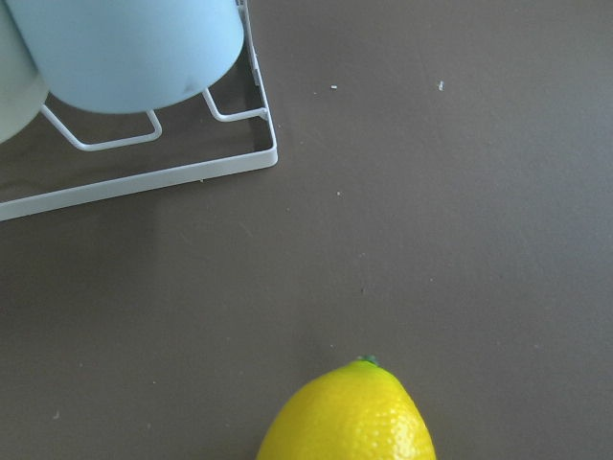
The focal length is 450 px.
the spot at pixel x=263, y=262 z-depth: 8.7 in.
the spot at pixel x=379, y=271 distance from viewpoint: 8.7 in.
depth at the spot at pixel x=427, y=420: 7.7 in.
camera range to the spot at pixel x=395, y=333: 8.2 in.
